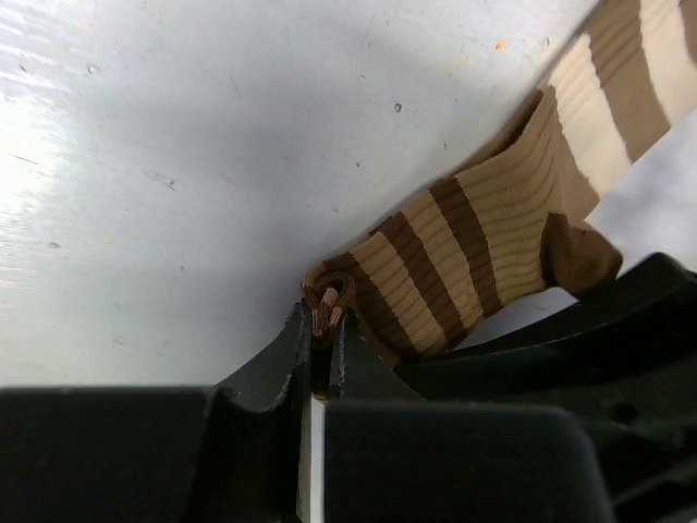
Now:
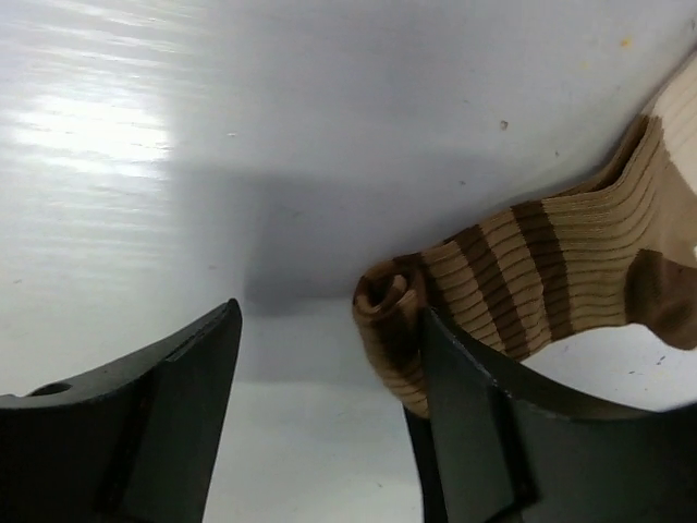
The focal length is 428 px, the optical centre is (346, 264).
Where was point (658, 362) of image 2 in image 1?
hidden
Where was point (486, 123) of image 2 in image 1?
[381, 103]
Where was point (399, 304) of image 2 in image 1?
moved
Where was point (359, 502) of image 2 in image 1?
out of view
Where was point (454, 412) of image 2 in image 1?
on the gripper
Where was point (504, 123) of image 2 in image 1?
[398, 106]
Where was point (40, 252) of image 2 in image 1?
out of view
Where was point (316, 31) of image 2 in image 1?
out of view
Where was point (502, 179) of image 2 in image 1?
[396, 165]
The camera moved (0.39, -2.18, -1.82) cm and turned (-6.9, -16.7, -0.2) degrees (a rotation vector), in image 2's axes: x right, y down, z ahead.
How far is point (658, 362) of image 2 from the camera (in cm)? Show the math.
In image 1: hidden, so can't triangulate
Depth by eye ≈ 22.6 cm
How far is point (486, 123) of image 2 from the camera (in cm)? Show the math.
In image 1: (381, 103)
Lens distortion: small
Without the rotation = (381, 103) rotated by (6.9, 16.7, 0.2) degrees = (521, 27)
Parallax in y = 27 - 123 = -96 px
Pixels from centre = 27 - 264 = -237 px
Depth = (focal length · move down - pixels from centre · move ahead) / parallax = (428 · (-2.18) - (-237) · (-1.82)) / (-96) = (-933.04 - 431.34) / (-96) = -1364.38 / (-96) = 14.2 cm
